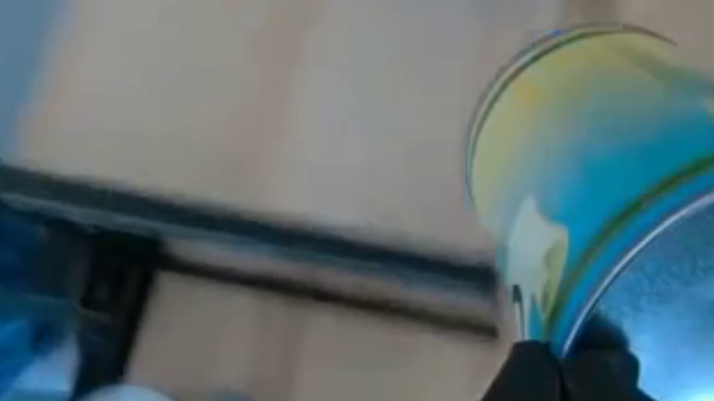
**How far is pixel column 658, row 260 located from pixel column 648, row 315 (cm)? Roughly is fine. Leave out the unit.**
1

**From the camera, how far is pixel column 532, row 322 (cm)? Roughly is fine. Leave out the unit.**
11

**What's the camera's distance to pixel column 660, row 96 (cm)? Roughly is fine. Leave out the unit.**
12

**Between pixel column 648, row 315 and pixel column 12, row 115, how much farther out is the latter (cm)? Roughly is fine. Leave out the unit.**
139

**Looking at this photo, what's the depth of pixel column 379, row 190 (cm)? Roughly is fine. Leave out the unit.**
28

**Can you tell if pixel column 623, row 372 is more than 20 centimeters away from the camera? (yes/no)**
no

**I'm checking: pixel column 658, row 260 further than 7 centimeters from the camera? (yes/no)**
yes

